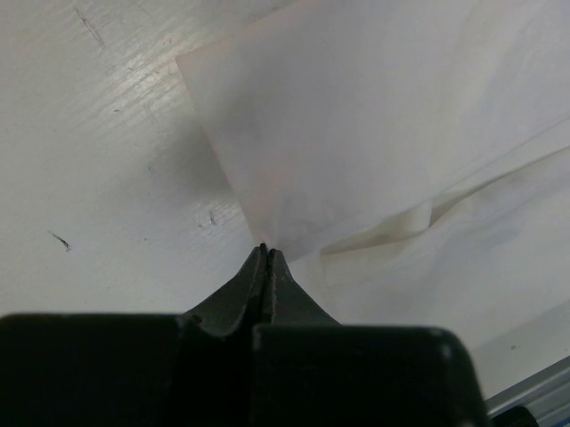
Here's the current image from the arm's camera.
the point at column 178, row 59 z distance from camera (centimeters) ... 15.5
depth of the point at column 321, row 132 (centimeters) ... 17.7
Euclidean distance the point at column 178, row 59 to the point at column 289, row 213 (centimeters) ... 9.3
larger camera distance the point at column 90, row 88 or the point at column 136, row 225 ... point at column 136, row 225
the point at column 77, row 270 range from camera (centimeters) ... 19.0
